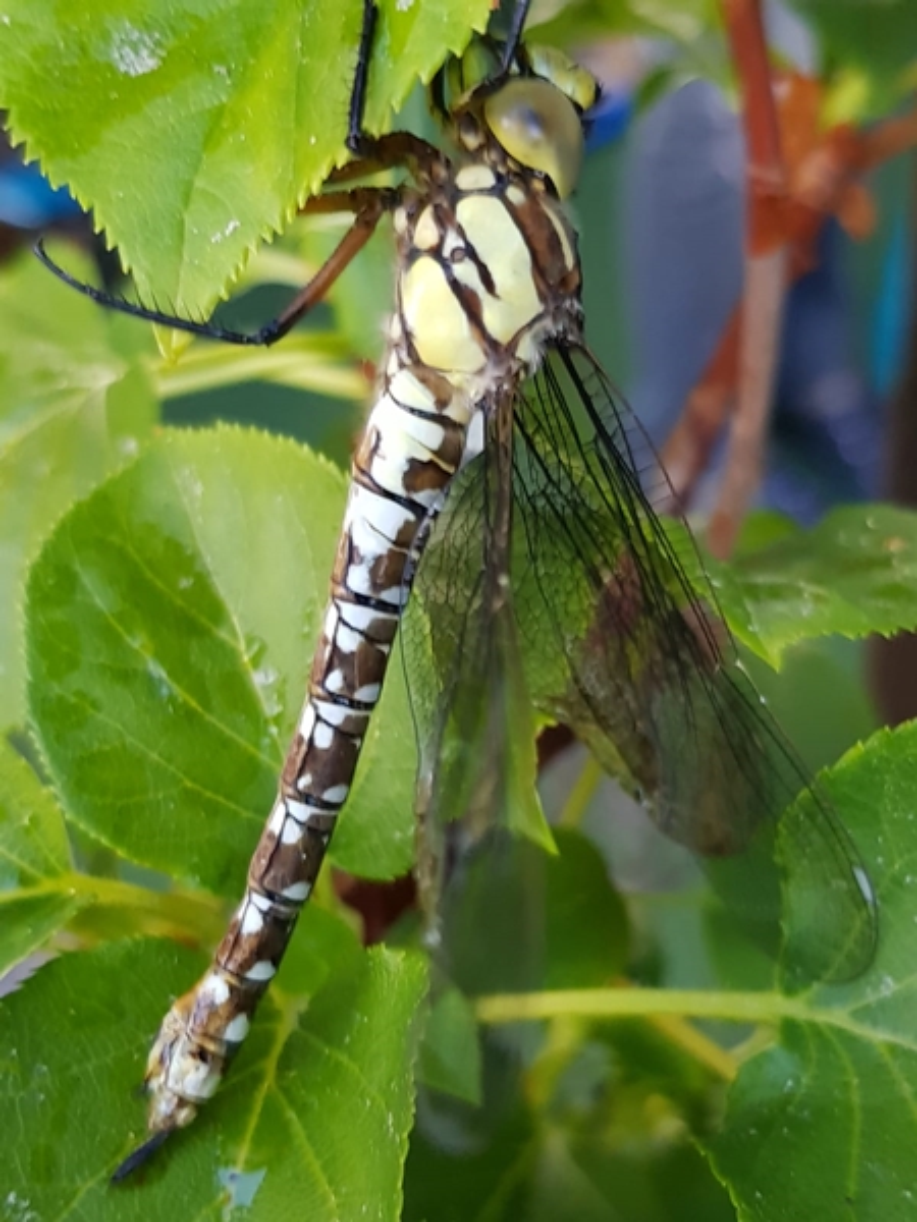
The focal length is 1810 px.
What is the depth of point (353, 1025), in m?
0.11
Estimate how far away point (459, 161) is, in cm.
11.4
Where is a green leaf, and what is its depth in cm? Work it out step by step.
Position in the image: (198, 656)
Edges: (174, 436), (227, 893)
Span in pixels = √((227 - 174)² + (893 - 436)²) = 460 px
Physical span ≈ 3.0 cm
Distance from the camera = focal length × physical span / span in pixels = 1810 × 3.0 / 460 = 11.8 cm
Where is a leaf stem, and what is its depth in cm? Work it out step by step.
Position in the image: (642, 1005)
Edges: (475, 1005), (810, 1009)
Span in pixels = √((810 - 475)² + (1009 - 1005)²) = 335 px
Physical span ≈ 2.2 cm
Distance from the camera = focal length × physical span / span in pixels = 1810 × 2.2 / 335 = 11.9 cm
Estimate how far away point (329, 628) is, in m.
0.12
